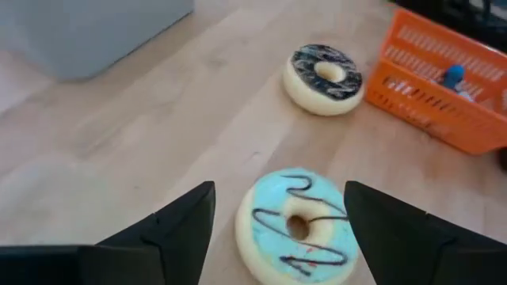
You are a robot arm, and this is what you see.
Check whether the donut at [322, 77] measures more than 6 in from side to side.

No

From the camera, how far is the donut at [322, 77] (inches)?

9.4 in

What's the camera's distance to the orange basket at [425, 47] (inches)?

11.6 in

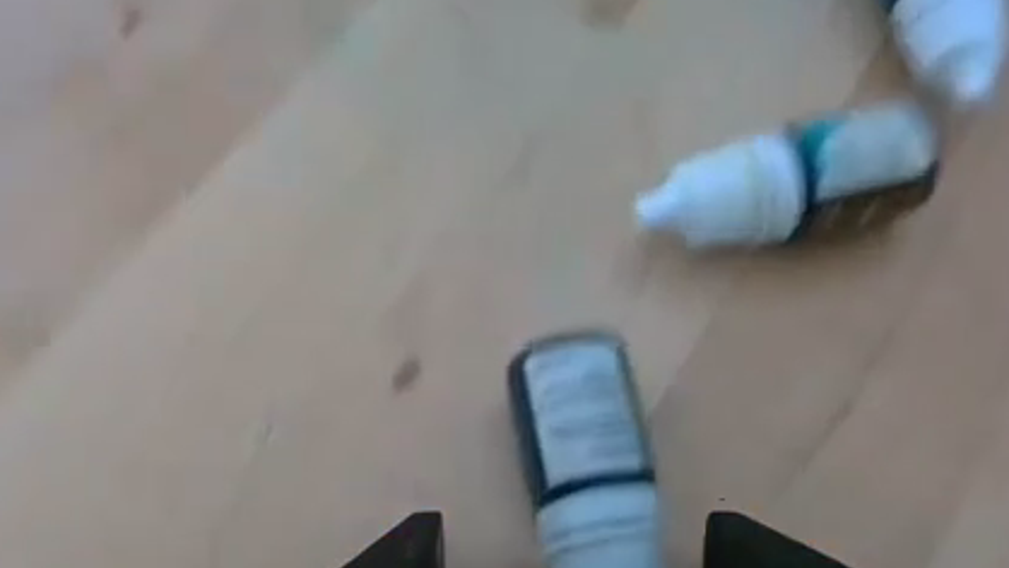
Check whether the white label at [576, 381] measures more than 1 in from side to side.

No

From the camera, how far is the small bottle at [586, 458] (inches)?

4.3 in

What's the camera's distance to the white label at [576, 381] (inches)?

4.5 in

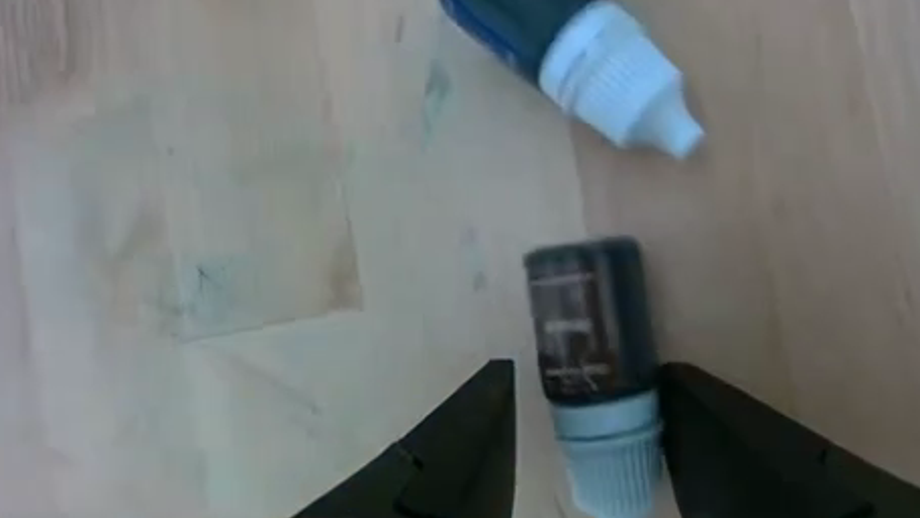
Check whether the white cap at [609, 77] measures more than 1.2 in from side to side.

No

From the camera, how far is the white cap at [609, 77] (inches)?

3.6 in

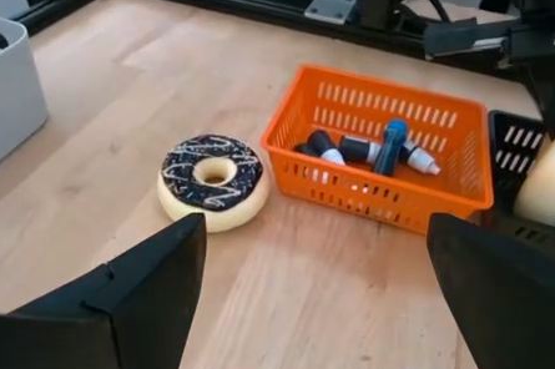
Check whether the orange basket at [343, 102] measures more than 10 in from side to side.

No

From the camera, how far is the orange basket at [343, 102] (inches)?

13.9 in

